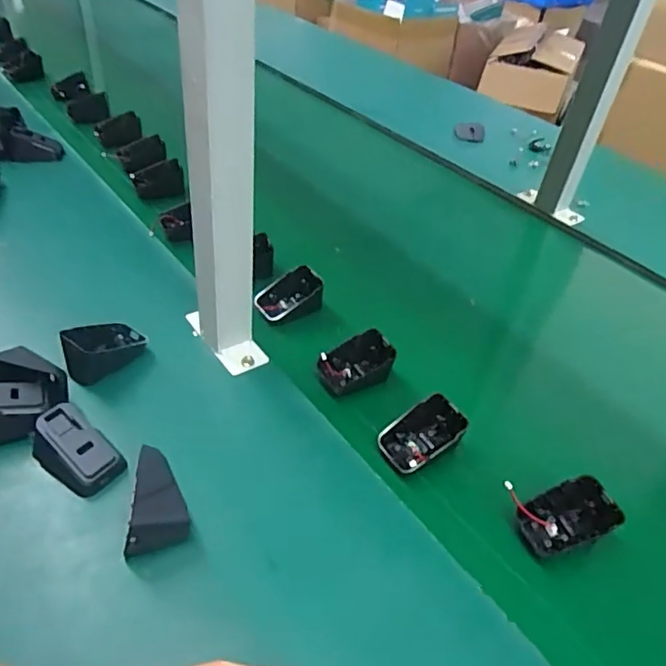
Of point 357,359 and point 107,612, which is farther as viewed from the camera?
point 357,359

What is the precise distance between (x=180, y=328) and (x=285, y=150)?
56.4cm

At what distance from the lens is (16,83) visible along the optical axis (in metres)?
0.961

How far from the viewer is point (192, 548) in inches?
15.87

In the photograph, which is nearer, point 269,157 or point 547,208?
point 547,208

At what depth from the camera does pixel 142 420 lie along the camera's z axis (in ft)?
1.644

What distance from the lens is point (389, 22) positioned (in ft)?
6.803

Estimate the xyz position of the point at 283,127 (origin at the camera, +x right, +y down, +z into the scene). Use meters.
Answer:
(-0.095, -0.394, 1.080)

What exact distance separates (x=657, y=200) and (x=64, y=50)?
188.4cm

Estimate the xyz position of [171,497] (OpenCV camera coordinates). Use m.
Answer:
(-0.113, 0.115, 0.392)

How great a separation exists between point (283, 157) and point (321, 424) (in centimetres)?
64.8

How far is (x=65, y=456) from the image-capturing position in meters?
0.418

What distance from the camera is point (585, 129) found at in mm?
780

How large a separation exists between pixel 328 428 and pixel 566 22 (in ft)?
8.272

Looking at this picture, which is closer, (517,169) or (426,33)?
(517,169)

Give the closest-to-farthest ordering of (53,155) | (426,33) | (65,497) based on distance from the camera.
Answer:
(65,497) < (53,155) < (426,33)

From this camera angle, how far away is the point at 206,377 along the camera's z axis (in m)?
0.544

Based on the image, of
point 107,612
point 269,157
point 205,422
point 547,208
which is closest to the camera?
point 107,612

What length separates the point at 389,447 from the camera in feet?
1.628

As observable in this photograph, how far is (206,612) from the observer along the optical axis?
37.3 centimetres

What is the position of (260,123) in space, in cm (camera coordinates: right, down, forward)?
(-14.0, -40.3, 108.2)

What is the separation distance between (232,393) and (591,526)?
1.069 feet

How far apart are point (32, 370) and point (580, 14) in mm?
2669
